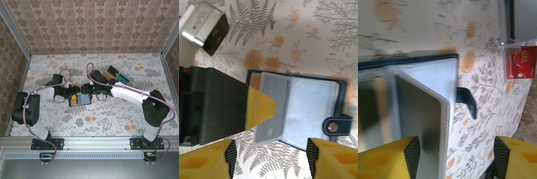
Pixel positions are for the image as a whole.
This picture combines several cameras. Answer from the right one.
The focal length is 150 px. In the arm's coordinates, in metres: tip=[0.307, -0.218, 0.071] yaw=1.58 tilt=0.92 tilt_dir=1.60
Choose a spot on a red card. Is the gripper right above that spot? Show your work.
Red card: at (521, 61)
Where the gripper would land: (402, 112)
Error right in the image ~ 0.244 m
Error up in the image ~ -0.001 m
Image right, in the arm's axes = (cos(yaw), sin(yaw)) = (cos(1.58), sin(1.58)) = (-0.009, 1.000)
Image up, in the arm's axes = (-sin(yaw), cos(yaw)) = (-1.000, -0.009)
Move = error right * image right + error up * image up = 0.244 * (-0.009, 1.000) + (-0.001) * (-1.000, -0.009) = (-0.001, 0.244) m
Target = tip + move = (0.307, -0.218) + (-0.001, 0.244) = (0.306, 0.026) m
Length of the move = sqrt((-0.001)**2 + 0.244**2) = 0.244 m
Lined up (within 0.02 m)? 0.244 >= 0.02, so no
